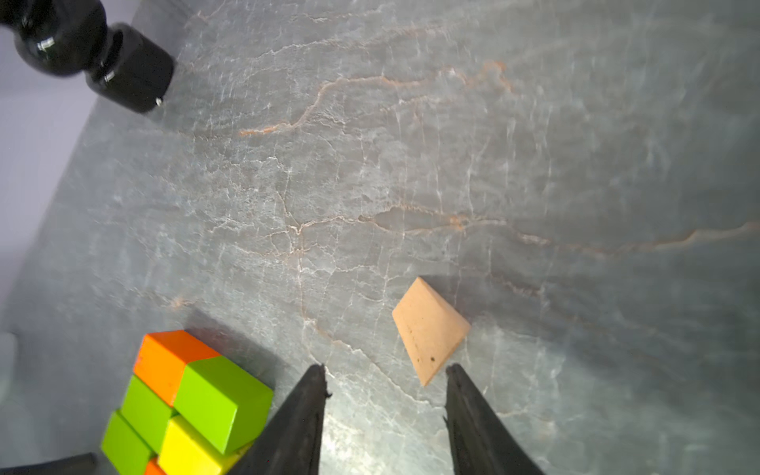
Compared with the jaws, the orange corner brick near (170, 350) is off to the left.
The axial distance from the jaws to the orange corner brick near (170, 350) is 8.5 centimeters.
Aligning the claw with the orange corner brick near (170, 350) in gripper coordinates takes 16.8 centimeters left and 8.5 centimeters down.
